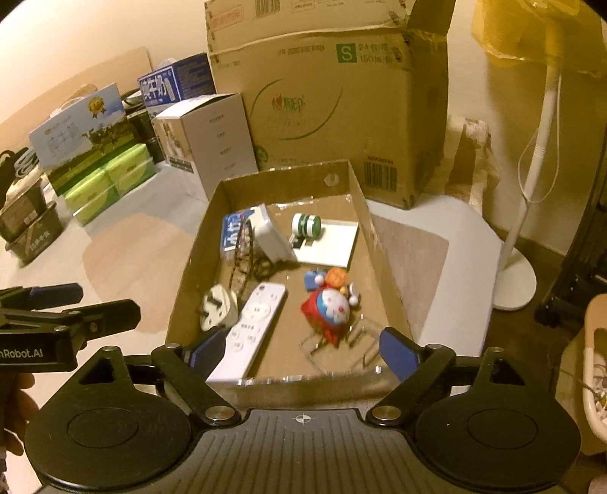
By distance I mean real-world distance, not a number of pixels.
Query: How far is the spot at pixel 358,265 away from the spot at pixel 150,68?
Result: As the crow flies, the spot at pixel 358,265 to the spot at pixel 150,68 is 203.7 cm.
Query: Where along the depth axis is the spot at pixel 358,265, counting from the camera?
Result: The distance between the lens and the spot at pixel 358,265 is 34.8 cm.
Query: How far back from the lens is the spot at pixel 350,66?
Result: Along the camera's viewing axis, the spot at pixel 350,66 is 30.7 cm out.
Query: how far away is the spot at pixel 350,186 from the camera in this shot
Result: In camera coordinates, the spot at pixel 350,186 has a depth of 44.0 cm.
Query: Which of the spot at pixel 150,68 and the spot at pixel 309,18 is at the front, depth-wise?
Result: In the comparison between the spot at pixel 150,68 and the spot at pixel 309,18, the closer to the camera is the spot at pixel 309,18.
